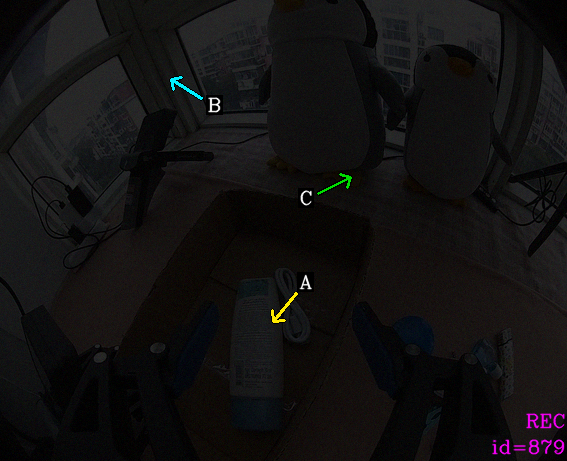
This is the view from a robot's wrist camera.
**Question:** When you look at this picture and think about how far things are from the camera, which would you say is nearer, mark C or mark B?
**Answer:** Mark C is closer to the camera.

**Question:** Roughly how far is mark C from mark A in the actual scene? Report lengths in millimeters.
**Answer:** They're about 219 millimetres apart.

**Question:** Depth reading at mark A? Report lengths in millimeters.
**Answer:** It's 184 millimetres away.

